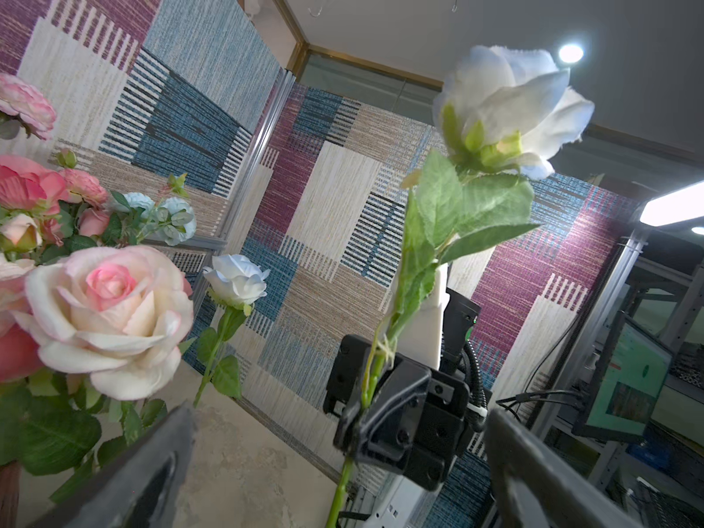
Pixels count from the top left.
Of the point at (10, 412) and the point at (487, 145), which lies nearer to the camera? Answer in a sentence. The point at (487, 145) sits closer.
How far apart are the point at (10, 412) and the point at (487, 145) in real space, point to point? Answer in a sentence. It comes to 334 mm.
Is it the point at (530, 497) or the point at (243, 44) that's farther from the camera? Answer in a sentence. That would be the point at (243, 44).
What's the distance between the point at (161, 28) and the point at (399, 369)? Answer in a sentence. I'd say 752 mm.
The point at (22, 251) and the point at (161, 28): which of them is farther from the lens? Tell me briefly. Looks like the point at (161, 28).
Please give distance of the point at (530, 497) from the point at (243, 44). Answer in a sentence. It's about 954 mm.
camera to the point at (399, 369) distance pls
Tell me briefly. Looks like 206 mm.
